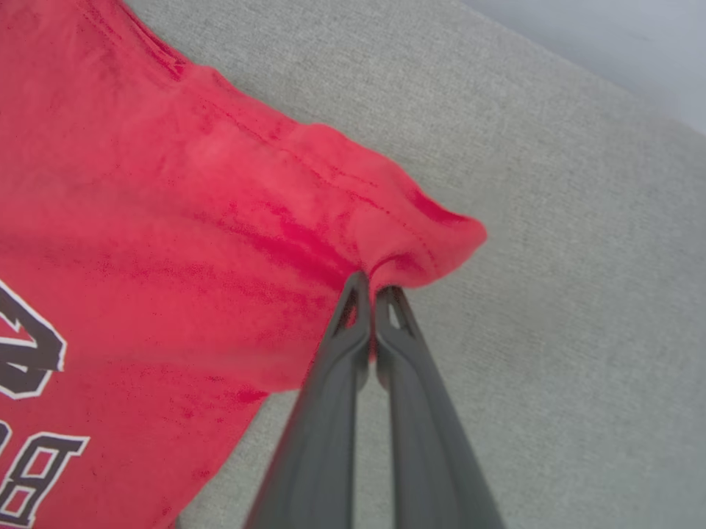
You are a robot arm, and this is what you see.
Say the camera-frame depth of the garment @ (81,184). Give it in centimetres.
18.1 cm.

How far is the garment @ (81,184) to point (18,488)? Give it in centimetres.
16.6 cm.

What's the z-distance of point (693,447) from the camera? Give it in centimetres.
23.4 cm.

